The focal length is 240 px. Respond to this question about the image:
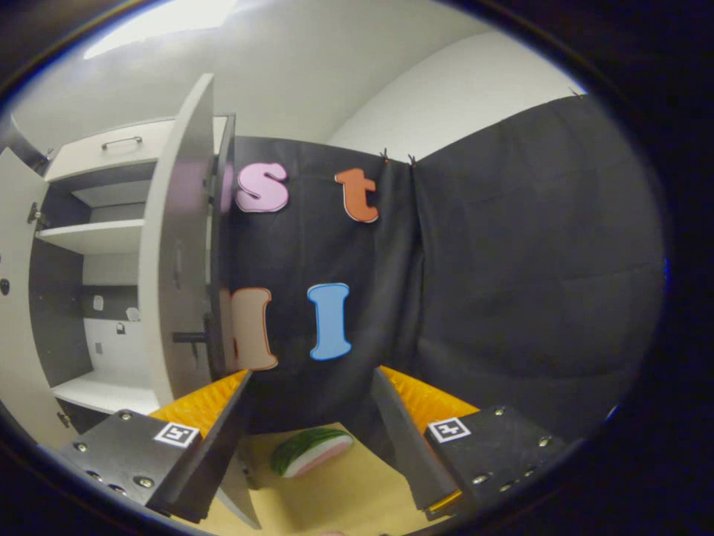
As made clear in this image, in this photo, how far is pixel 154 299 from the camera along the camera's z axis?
0.114 metres

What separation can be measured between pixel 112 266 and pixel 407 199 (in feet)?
4.052

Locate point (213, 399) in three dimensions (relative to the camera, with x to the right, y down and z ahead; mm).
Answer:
(-71, 79, 90)

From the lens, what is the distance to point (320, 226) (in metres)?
0.862

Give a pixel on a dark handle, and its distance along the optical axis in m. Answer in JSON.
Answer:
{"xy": [190, 336], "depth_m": 0.152}

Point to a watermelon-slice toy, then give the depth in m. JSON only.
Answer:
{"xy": [309, 451], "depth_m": 0.476}

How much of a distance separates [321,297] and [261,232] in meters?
0.335

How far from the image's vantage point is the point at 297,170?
0.856 meters

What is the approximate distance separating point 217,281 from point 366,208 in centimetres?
74.8

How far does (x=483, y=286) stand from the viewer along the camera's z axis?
0.822m

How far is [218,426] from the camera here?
65 mm

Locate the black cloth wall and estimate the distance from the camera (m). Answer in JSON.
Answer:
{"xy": [503, 283], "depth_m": 0.756}

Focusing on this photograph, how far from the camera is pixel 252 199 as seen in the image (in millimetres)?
740

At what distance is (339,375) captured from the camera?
84.1cm

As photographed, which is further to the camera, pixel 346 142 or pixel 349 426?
pixel 346 142

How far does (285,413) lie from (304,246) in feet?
2.368

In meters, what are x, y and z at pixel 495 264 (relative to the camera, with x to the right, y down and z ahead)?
(0.527, -0.017, 0.793)

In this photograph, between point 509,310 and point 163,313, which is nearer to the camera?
point 163,313

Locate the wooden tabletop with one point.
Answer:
(346,492)

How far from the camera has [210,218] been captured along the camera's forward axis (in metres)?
0.359

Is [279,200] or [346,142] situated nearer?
[279,200]
